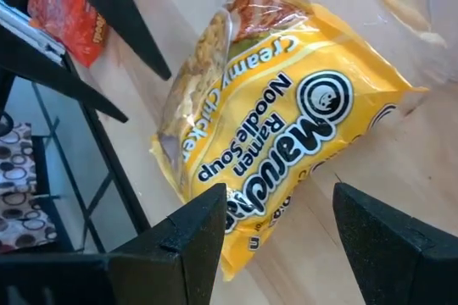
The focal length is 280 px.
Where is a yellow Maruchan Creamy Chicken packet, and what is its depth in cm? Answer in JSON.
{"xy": [285, 87], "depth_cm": 12.0}
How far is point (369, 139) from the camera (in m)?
0.14
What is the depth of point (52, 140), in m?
2.31
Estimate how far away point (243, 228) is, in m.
0.14
